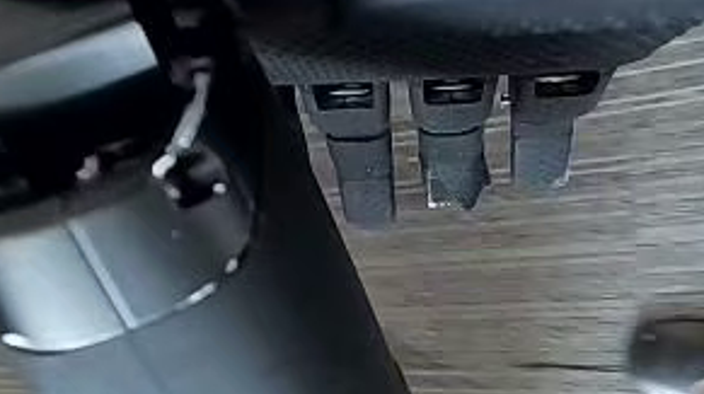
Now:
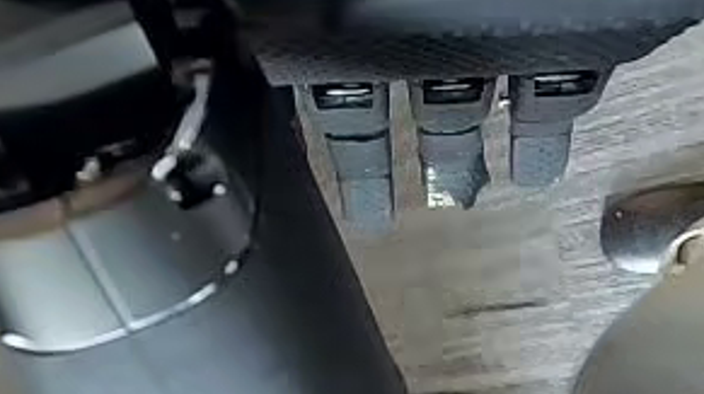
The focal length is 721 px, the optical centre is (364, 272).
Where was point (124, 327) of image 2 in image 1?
moved
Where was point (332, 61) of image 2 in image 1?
on the gripper
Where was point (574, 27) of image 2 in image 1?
on the gripper
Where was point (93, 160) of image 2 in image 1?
on the gripper
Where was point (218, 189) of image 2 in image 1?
on the gripper
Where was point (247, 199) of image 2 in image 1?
on the gripper
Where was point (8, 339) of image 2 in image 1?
on the gripper
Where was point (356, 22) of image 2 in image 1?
on the gripper
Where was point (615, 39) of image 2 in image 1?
on the gripper
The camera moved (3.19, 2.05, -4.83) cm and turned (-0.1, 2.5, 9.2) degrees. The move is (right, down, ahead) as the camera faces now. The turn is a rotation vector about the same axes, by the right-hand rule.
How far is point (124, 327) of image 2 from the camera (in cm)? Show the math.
Same point in image 1: it moved, so can't triangulate
Depth by eye ≈ 6.5 cm
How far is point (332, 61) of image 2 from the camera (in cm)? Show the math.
Same point in image 1: it moves with the camera, so can't triangulate
Depth by eye ≈ 7.2 cm
